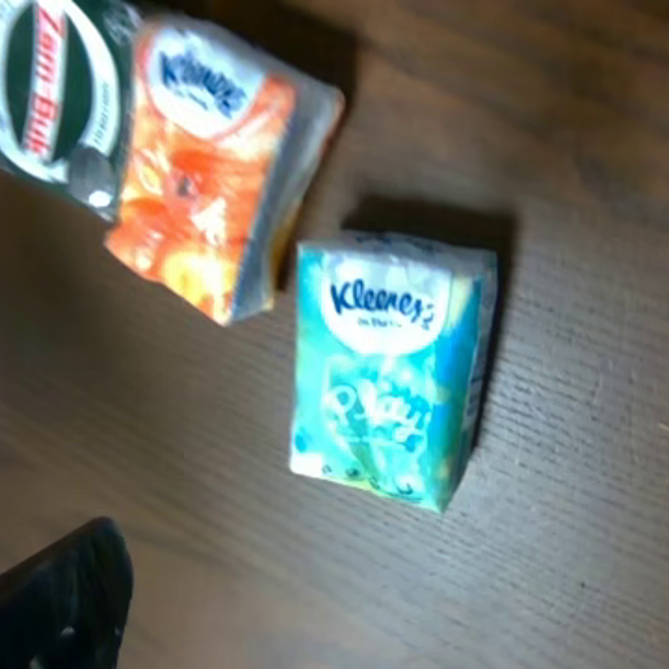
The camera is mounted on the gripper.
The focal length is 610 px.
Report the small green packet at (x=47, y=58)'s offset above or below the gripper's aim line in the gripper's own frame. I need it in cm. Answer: 7.1 up
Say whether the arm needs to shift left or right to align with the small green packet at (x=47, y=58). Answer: left
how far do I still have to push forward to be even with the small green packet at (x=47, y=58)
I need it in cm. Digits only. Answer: 11.8
